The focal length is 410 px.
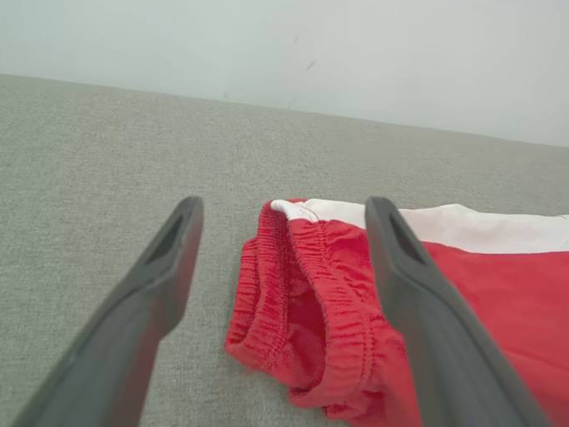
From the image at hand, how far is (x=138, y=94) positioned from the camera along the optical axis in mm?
401

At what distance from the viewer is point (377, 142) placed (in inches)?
16.16

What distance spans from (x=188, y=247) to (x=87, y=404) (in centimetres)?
3.8

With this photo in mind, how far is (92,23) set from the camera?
0.496 metres

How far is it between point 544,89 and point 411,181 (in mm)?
527

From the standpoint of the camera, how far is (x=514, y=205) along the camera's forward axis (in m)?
0.373

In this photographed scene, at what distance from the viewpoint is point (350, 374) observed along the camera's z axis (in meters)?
0.158

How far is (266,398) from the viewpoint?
0.195 metres

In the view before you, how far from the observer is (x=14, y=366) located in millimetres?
179

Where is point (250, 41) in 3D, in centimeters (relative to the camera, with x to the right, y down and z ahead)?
(-4.9, -24.2, 55.0)

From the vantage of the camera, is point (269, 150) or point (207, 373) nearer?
point (207, 373)

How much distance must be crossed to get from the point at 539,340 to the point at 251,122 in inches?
10.88

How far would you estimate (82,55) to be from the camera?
1.704 ft

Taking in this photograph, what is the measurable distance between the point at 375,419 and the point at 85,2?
0.543m

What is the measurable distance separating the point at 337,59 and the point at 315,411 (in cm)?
51.4

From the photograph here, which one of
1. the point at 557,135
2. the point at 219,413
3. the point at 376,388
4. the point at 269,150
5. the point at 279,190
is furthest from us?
the point at 557,135

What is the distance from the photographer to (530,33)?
2.059 feet

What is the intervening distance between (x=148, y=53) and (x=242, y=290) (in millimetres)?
447

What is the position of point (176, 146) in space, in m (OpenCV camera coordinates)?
(-0.087, -0.054, 0.320)

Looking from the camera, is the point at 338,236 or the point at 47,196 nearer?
the point at 338,236

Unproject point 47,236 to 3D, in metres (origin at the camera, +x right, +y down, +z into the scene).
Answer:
(-0.133, 0.013, 0.228)

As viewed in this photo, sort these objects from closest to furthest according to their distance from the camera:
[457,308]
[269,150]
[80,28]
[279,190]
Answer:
[457,308] → [279,190] → [269,150] → [80,28]

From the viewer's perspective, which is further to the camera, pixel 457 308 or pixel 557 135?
pixel 557 135
